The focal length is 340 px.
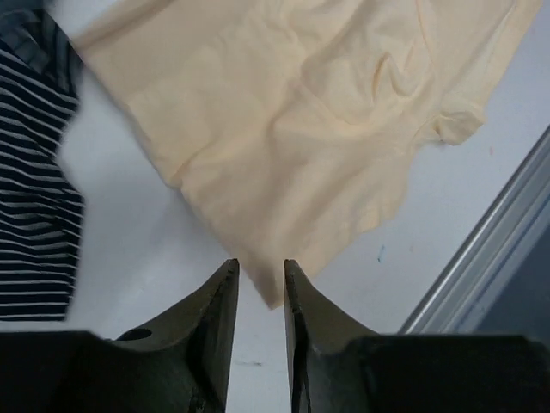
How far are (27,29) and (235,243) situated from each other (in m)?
0.166

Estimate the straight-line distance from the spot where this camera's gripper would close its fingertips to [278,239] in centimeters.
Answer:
9.3

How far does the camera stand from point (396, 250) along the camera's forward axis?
12.33 inches

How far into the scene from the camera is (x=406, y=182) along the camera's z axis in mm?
302

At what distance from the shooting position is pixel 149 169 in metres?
0.215

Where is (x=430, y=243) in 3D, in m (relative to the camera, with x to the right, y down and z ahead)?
(0.147, 0.033, 0.329)

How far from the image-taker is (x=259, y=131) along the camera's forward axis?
23.1 centimetres

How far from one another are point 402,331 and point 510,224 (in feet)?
0.562

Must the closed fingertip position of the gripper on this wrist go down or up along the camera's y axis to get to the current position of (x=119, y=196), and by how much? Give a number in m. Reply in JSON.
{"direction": "up", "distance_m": 0.032}

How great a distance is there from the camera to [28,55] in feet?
0.576

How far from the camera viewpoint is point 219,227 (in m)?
0.229

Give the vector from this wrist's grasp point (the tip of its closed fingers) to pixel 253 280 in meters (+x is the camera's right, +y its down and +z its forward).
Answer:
(-0.012, 0.030, 0.106)

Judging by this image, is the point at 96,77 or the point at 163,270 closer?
the point at 96,77

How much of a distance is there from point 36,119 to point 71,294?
10.7 cm

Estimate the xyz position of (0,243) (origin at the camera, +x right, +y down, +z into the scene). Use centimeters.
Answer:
(-15.8, 1.9, 18.6)

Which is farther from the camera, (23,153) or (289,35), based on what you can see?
(289,35)

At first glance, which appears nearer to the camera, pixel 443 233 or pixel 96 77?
pixel 96 77

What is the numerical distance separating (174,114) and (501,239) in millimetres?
358

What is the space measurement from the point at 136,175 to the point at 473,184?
1.028 ft

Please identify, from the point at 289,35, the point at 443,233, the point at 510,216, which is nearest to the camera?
the point at 289,35

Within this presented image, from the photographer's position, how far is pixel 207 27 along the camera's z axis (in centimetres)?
21.0

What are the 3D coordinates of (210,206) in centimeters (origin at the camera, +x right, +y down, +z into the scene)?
(-4.7, -0.2, 22.4)

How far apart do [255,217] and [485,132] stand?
0.837 ft

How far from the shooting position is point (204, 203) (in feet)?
0.732

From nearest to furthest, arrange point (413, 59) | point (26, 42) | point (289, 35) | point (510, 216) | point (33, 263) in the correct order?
point (26, 42) → point (33, 263) → point (289, 35) → point (413, 59) → point (510, 216)

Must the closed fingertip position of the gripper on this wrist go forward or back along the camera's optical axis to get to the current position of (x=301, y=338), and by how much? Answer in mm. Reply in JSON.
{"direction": "back", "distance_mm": 80}

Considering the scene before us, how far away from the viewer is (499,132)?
0.338 m
